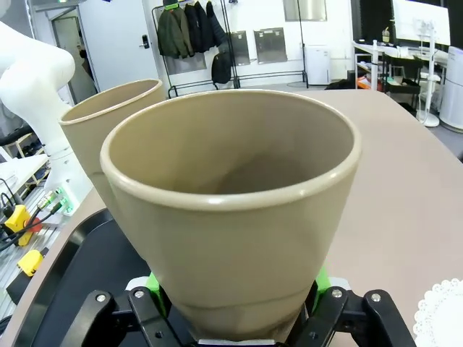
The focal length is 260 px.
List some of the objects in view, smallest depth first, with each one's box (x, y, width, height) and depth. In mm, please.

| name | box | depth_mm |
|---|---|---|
| black tray | [15, 210, 135, 137] | 262 |
| white desk | [0, 154, 48, 42] | 747 |
| black tray | [385, 78, 35, 16] | 1938 |
| white desk | [353, 41, 95, 48] | 1959 |
| black tray | [398, 103, 19, 14] | 2195 |
| dark jacket | [184, 4, 19, 49] | 3043 |
| dark jacket | [158, 8, 36, 51] | 3058 |
| dark jacket | [206, 1, 21, 46] | 3063 |
| dark jacket | [194, 1, 20, 51] | 3070 |
| black backpack | [211, 52, 21, 32] | 3365 |
| black clothes rack | [221, 0, 88, 88] | 3522 |
| black clothes rack | [151, 0, 88, 98] | 3829 |

